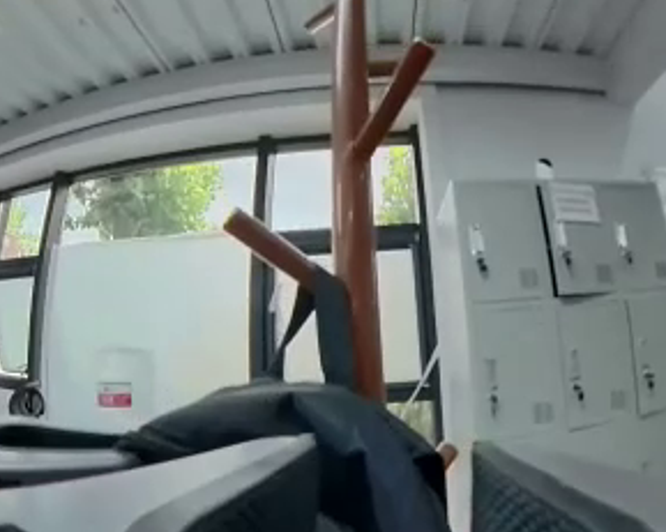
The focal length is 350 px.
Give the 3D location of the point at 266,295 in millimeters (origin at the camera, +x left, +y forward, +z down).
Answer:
(366, 1907, 163)

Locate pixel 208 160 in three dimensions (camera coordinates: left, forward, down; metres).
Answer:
(0.819, 2.209, -0.683)

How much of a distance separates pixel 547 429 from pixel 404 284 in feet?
3.528

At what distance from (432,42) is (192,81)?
4.600 feet

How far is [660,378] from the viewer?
2.893 ft

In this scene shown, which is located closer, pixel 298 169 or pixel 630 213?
pixel 630 213

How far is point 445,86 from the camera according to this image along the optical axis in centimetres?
180.4

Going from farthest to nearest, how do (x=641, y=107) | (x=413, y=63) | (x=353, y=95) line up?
(x=641, y=107) > (x=353, y=95) > (x=413, y=63)

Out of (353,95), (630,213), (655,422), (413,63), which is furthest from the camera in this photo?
(630,213)

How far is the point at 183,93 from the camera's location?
1877mm

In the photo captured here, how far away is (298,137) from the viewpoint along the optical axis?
2153mm

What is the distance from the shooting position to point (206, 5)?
60.07 inches

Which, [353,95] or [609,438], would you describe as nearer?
[353,95]

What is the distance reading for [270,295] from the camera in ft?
6.269

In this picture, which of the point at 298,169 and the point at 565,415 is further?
the point at 298,169

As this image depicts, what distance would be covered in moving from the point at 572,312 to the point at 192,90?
2.179 m

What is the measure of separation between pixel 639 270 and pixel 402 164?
1.440m

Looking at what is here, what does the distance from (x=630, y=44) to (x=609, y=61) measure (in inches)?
8.29

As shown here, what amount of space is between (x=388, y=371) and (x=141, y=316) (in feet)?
4.895

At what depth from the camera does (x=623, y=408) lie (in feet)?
2.913

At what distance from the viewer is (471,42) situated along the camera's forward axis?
5.651ft

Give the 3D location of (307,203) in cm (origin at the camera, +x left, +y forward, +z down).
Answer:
(15.5, 207.1, -37.0)

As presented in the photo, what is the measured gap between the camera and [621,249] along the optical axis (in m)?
1.008
